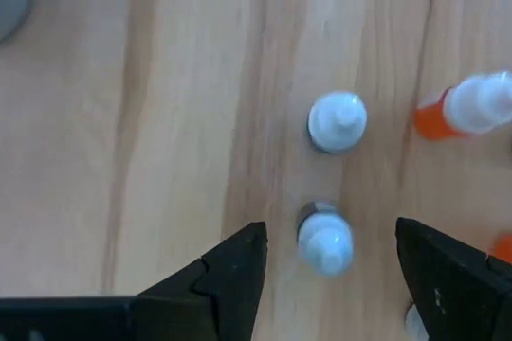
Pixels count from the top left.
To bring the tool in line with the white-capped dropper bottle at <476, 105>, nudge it right.
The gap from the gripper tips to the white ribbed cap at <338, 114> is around 44 mm.
